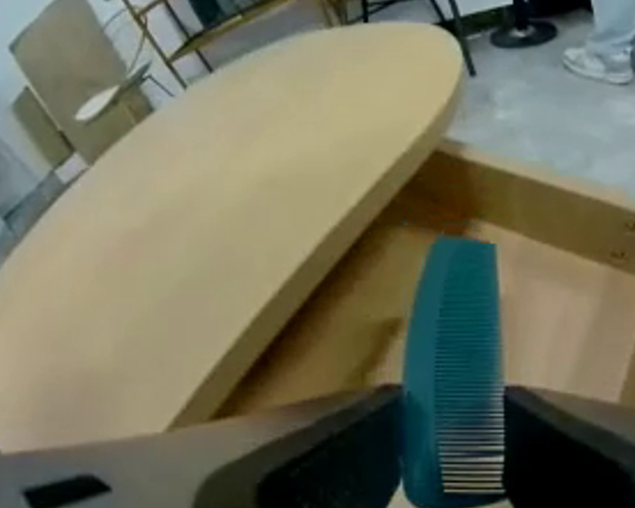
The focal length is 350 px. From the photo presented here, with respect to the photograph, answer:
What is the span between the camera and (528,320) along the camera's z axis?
0.186 meters

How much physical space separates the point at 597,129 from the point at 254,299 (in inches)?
35.74

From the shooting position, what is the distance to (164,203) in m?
0.257

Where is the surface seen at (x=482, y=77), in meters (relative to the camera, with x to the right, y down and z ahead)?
(0.540, -0.627, 1.015)

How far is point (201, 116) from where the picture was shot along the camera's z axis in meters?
0.368

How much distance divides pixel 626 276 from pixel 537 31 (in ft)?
4.703

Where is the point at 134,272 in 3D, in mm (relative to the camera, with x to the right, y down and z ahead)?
(-109, 12, 213)

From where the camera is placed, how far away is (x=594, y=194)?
14.6 centimetres

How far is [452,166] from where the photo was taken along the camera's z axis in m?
0.215

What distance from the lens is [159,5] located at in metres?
1.364

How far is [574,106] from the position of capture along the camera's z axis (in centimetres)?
71.3

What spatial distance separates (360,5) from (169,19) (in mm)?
848

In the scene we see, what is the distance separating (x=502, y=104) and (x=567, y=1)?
3.021ft

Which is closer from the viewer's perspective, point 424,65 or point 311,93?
point 424,65

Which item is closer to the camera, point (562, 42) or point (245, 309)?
point (245, 309)

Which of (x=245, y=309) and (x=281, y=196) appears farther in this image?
(x=281, y=196)

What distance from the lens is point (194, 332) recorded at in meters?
0.156

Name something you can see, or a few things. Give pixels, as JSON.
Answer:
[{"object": "teal comb", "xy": [454, 357]}]
